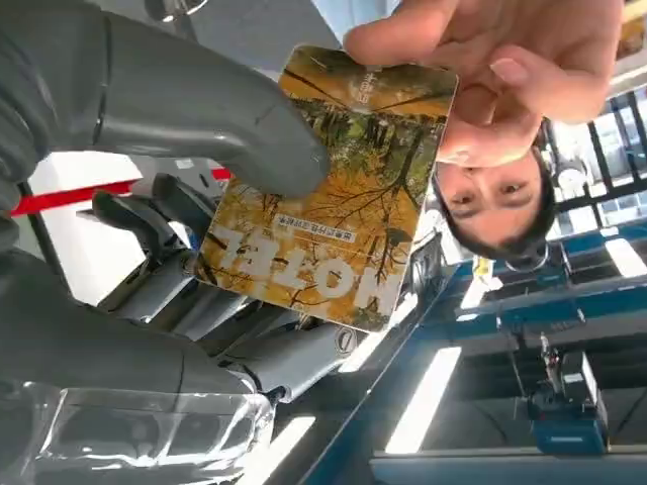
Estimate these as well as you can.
Compute the depth of the spot at (58, 173) in camera coordinates.
A) 1.03 m B) 3.16 m C) 0.59 m D) 1.81 m
B
Compute the depth of the spot at (536, 461) in camera coordinates.
A) 0.81 m B) 0.52 m C) 1.98 m D) 1.27 m
C
Compute the depth of the spot at (414, 411) in camera coordinates.
A) 6.26 m B) 13.05 m C) 1.44 m D) 3.00 m
D
Compute the depth of the spot at (576, 175) in camera coordinates.
A) 1.07 m B) 0.66 m C) 0.41 m D) 1.74 m
D
Compute the depth of the spot at (471, 405) in camera coordinates.
A) 3.35 m B) 7.16 m
A
Compute the depth of the spot at (573, 432) in camera coordinates.
A) 8.29 m B) 1.79 m C) 3.85 m
B
Checking: how far is the spot at (552, 399) from my camera right now?
A) 7.58 m B) 15.03 m C) 1.93 m D) 3.83 m
C
How long would a straight line from the spot at (536, 461) to the spot at (576, 175) be?
A) 2.40 m B) 1.29 m
B
